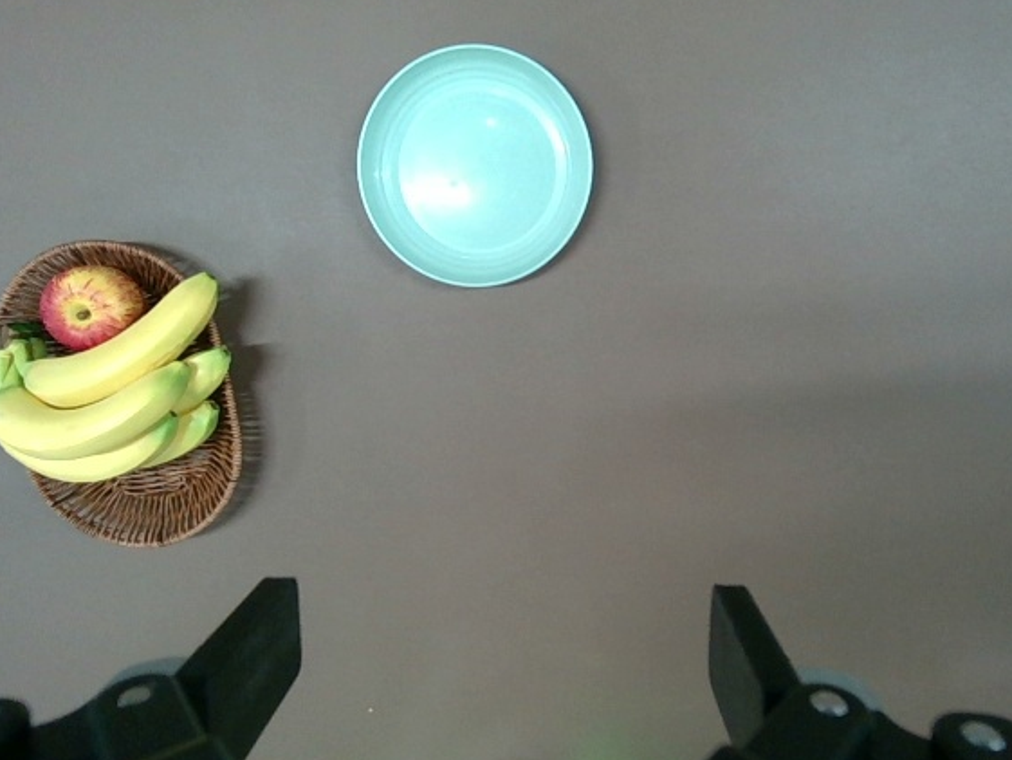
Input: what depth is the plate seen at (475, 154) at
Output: 605 mm
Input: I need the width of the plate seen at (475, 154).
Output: 199 mm
